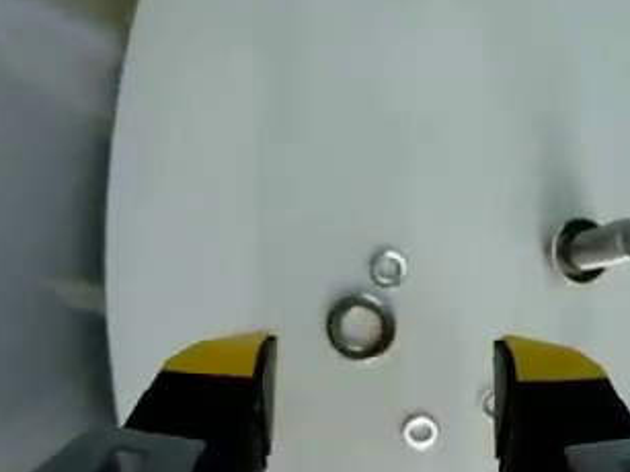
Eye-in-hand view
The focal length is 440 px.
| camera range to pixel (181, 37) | 0.267 m |
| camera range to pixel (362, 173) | 0.236 m |
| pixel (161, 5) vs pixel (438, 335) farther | pixel (161, 5) |
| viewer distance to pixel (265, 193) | 0.243 m |
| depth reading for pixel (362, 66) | 0.243 m |
